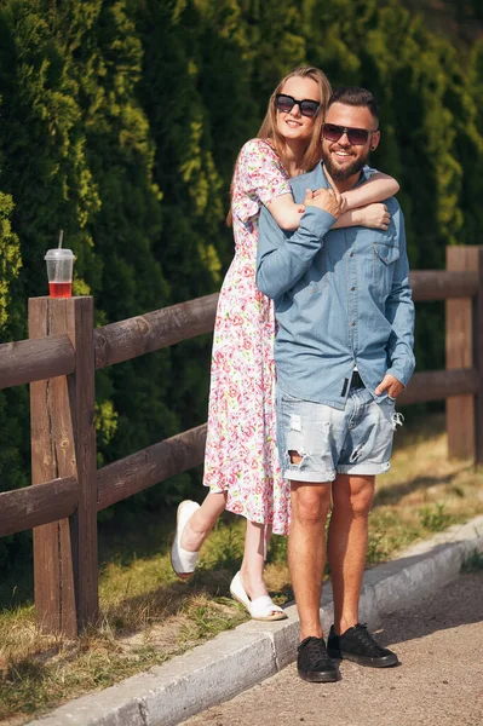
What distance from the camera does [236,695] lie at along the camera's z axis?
6598 mm

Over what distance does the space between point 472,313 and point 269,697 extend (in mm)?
6026

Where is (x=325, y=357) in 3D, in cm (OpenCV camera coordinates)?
(29, -2, 654)

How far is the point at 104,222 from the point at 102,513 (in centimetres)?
147

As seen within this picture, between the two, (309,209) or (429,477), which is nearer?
(309,209)

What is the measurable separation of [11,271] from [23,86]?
0.92m

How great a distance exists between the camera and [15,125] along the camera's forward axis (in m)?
8.48

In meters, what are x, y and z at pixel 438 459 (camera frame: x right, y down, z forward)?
(1.29, 0.63, 12.28)

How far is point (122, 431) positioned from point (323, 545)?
9.67 feet

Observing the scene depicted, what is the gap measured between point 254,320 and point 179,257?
3.37 metres

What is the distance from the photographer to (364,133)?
6489 millimetres

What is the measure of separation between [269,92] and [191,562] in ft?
16.7

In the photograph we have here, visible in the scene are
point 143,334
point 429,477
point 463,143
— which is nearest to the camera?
point 143,334

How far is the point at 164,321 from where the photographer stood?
7.90 meters

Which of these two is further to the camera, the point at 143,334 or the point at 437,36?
the point at 437,36

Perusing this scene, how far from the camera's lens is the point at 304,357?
6562mm

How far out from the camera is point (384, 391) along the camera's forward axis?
6647 mm

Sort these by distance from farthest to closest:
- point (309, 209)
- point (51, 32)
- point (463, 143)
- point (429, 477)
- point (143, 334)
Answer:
point (463, 143) > point (429, 477) > point (51, 32) > point (143, 334) > point (309, 209)

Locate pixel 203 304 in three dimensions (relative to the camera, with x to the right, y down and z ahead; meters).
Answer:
(-0.17, -0.27, 8.52)

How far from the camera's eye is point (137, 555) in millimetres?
9186

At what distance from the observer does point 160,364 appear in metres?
10.1

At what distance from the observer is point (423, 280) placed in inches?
450

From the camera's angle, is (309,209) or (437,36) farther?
(437,36)
